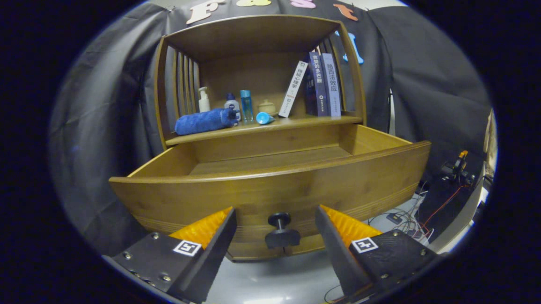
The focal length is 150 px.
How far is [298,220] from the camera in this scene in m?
0.16

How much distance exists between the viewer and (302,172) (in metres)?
0.14

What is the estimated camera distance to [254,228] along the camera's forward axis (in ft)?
0.52

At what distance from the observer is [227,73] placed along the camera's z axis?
567mm

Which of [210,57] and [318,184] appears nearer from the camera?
[318,184]

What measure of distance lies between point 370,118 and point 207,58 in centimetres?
95.3

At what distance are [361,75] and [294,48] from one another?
0.38m

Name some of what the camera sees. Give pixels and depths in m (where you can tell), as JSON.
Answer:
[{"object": "countertop", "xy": [301, 121], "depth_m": 0.383}, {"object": "knob", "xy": [281, 231]}, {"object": "drawer", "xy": [273, 183], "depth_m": 0.139}, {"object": "rolled towel", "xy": [204, 121], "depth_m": 0.370}]

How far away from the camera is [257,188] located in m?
0.14

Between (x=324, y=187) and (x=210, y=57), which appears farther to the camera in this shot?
(x=210, y=57)

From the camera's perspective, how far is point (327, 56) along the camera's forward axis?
36.9cm

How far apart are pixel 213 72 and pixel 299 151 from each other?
53.4cm

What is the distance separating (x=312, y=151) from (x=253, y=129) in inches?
9.06

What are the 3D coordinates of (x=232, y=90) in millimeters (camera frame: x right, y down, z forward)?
(-167, -306, 599)

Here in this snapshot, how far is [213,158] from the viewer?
488 mm

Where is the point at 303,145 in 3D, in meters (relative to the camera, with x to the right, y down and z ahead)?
(0.106, -0.026, 0.492)

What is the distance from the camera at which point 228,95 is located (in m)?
0.56

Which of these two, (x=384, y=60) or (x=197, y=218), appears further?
(x=384, y=60)
